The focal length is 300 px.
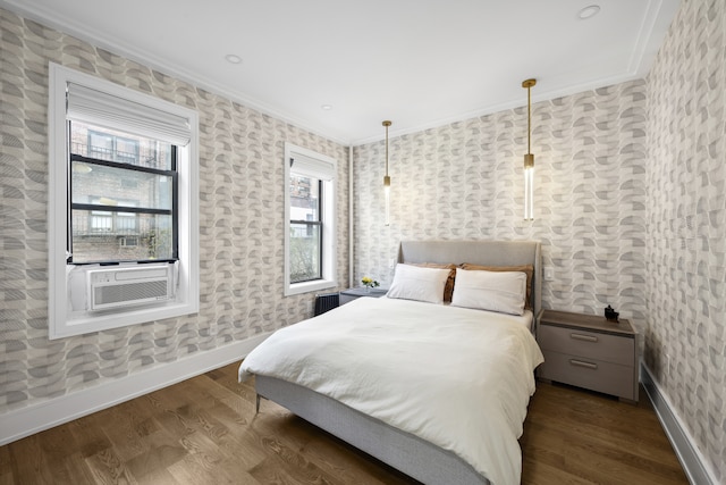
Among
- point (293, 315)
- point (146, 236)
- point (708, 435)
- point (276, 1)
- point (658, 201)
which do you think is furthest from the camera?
point (293, 315)

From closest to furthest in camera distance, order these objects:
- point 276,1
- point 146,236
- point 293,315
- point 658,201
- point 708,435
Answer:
point 708,435 < point 276,1 < point 658,201 < point 146,236 < point 293,315

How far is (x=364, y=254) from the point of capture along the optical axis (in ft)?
14.1

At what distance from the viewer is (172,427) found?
78.7 inches

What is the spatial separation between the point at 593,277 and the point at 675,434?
1.32 m

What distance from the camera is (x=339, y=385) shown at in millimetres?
1632

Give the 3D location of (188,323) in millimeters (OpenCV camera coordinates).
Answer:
(-1576, 729, 2713)

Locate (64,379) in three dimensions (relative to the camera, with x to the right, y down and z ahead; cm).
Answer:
(-205, 94, 206)

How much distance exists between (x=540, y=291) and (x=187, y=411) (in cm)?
319

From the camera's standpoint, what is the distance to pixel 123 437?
1.90 metres

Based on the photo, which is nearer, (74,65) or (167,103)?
(74,65)

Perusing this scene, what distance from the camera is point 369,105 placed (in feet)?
10.5

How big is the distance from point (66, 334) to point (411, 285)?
2.76 meters

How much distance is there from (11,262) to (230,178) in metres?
1.60

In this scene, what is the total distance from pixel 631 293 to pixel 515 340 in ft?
4.90

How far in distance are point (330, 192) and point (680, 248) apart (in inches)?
135

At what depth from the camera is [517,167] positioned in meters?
3.14

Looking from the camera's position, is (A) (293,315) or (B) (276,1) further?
(A) (293,315)

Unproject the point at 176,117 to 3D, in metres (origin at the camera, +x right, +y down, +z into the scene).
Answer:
(-1.61, -1.08, 2.59)

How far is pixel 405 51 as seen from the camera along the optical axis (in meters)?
2.29

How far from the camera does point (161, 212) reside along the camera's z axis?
2.68 metres

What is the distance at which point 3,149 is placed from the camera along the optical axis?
1.84m
